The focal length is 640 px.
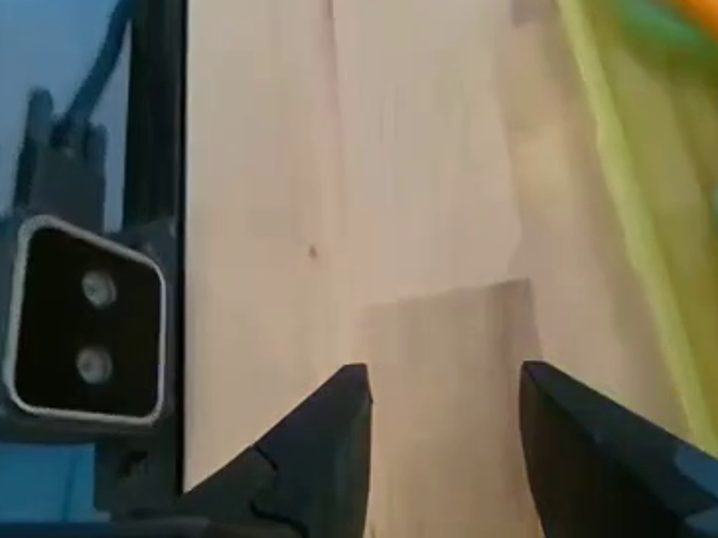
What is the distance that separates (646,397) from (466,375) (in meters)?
0.039

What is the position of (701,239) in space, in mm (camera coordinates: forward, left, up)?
(137, -75, 6)

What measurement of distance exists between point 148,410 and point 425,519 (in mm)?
71

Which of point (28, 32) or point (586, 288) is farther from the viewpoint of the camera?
point (28, 32)

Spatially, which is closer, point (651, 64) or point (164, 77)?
point (651, 64)

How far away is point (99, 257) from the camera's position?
15.6 cm

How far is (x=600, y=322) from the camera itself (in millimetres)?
141

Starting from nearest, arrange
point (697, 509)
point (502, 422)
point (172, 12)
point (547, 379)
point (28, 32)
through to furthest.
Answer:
point (697, 509), point (547, 379), point (502, 422), point (172, 12), point (28, 32)

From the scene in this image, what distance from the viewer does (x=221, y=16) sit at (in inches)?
8.31

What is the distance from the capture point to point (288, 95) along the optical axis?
0.628 feet

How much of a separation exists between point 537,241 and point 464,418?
45mm

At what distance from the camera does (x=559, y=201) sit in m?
0.152

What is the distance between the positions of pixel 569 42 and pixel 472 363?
0.086 meters

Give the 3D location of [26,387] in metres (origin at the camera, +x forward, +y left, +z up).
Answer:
(0.132, 0.067, -0.024)

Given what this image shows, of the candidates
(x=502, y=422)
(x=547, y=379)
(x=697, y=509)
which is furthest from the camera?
(x=502, y=422)

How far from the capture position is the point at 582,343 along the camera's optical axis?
0.141m

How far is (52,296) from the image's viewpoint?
0.142m

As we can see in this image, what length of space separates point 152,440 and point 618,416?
0.417 ft

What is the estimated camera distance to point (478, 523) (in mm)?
139

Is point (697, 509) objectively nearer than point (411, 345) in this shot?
Yes

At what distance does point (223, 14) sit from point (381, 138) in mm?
77

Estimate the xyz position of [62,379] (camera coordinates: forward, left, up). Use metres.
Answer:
(0.139, 0.063, -0.024)

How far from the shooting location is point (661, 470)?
0.218 ft
